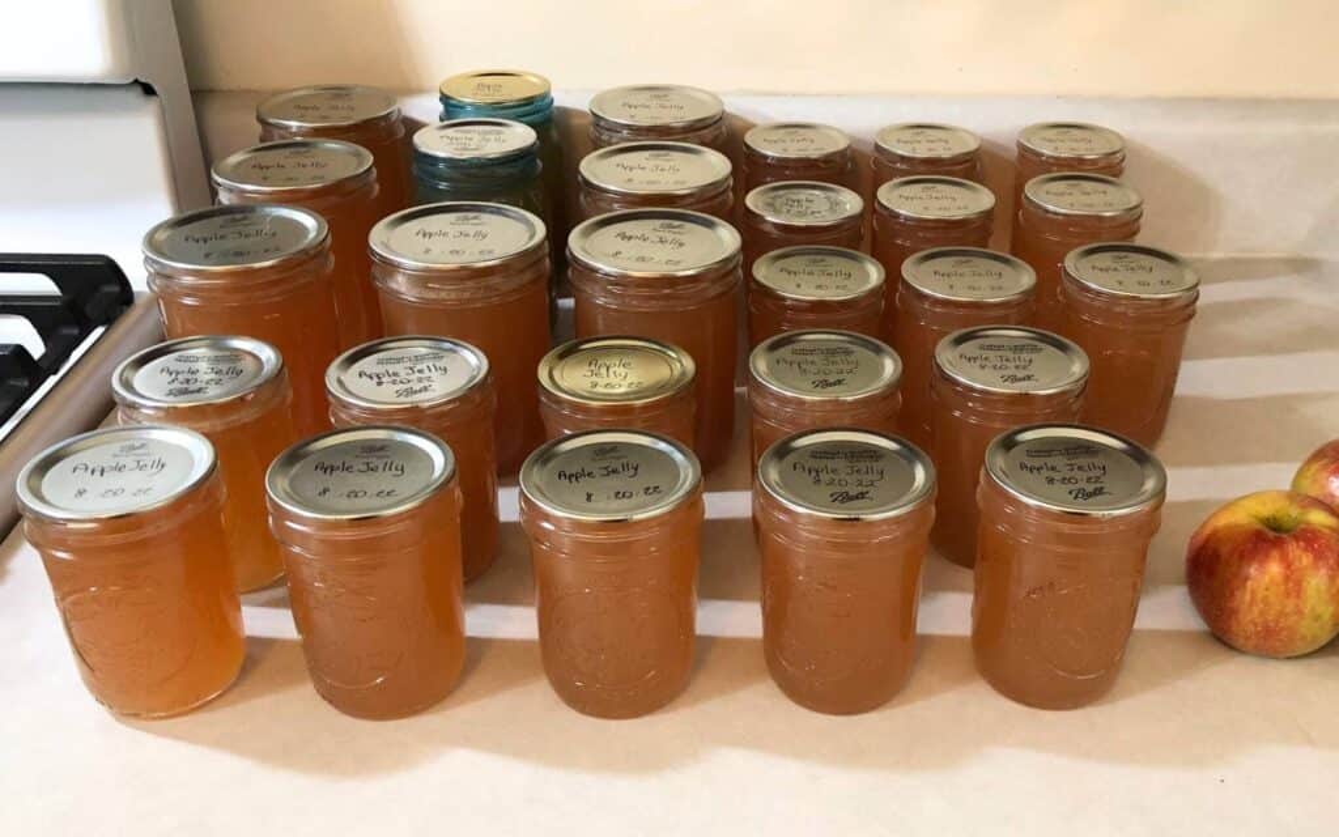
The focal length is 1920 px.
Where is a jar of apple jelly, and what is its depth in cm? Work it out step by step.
Pixel: (137, 565)
Endpoints: (98, 432), (181, 710)
Apparent span = sqrt((181 - 98)^2 + (710 - 432)^2) = 290 px
Actual span ≈ 11.0 cm
Depth = focal length * actual span / apparent span = 1920 * 11.0 / 290 = 72.8 cm
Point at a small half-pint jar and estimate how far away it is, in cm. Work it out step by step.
Pixel: (615, 566)
Endpoints: (610, 430), (620, 717)
Apparent span = sqrt((620 - 610)^2 + (717 - 430)^2) = 287 px
Actual span ≈ 10.9 cm
Depth = focal length * actual span / apparent span = 1920 * 10.9 / 287 = 72.9 cm
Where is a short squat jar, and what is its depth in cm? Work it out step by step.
Pixel: (373, 565)
Endpoints: (353, 429), (394, 716)
Apparent span = sqrt((394 - 353)^2 + (716 - 429)^2) = 290 px
Actual span ≈ 11.0 cm
Depth = focal length * actual span / apparent span = 1920 * 11.0 / 290 = 72.8 cm
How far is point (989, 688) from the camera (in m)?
0.753
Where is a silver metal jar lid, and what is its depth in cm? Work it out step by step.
Pixel: (114, 472)
Endpoints: (17, 492), (213, 453)
Apparent span = sqrt((213 - 17)^2 + (492 - 453)^2) = 200 px
Actual span ≈ 7.6 cm
Depth = focal length * actual span / apparent span = 1920 * 7.6 / 200 = 73.0 cm
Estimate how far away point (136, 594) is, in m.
0.718
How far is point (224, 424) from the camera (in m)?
0.773
